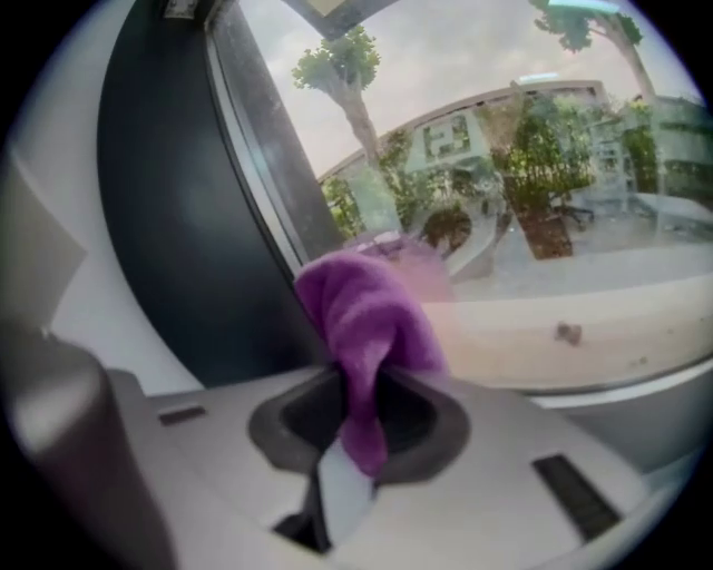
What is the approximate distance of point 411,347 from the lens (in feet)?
0.298

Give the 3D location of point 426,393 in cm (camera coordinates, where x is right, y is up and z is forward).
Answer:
(2.8, -4.8, 6.1)

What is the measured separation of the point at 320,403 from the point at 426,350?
0.212 ft

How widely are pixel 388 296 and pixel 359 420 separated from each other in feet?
0.273

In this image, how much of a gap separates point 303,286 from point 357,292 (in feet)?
0.117

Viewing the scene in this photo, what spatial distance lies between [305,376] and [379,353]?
0.136 ft

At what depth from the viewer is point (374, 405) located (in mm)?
90

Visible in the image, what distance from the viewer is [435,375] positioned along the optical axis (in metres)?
0.076

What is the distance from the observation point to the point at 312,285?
10.5 centimetres

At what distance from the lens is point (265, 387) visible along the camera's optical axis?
0.200ft

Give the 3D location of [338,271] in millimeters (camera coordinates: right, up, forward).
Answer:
(-13, 6, 101)

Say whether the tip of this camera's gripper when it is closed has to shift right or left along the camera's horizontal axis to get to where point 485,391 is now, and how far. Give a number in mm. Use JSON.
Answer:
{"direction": "right", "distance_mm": 61}

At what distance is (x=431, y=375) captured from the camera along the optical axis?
7.7 centimetres

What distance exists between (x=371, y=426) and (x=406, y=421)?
4.0 centimetres

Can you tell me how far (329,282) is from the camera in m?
0.102

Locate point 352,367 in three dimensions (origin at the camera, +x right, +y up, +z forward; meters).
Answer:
(-0.004, -0.049, 0.088)

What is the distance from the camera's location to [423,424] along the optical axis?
5.4 centimetres

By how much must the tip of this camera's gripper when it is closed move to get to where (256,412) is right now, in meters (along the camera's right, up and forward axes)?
(-0.029, 0.007, -0.062)

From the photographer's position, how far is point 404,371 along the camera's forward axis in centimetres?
8.5

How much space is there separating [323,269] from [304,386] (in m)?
0.066
